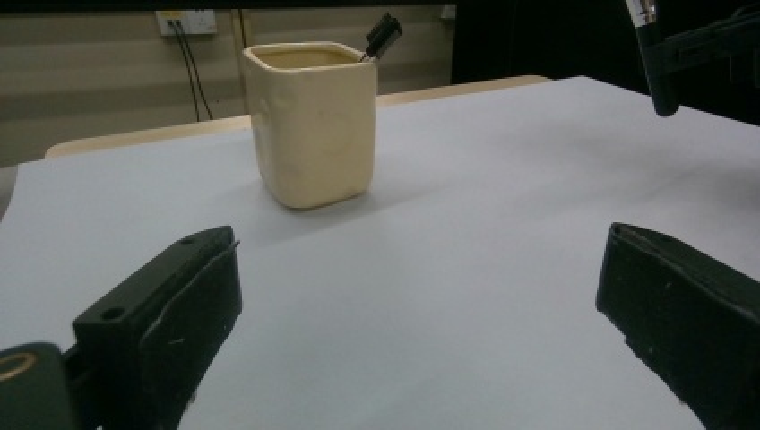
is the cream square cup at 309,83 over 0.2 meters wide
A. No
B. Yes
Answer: A. No
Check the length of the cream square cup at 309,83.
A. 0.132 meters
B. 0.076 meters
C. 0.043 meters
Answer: A. 0.132 meters
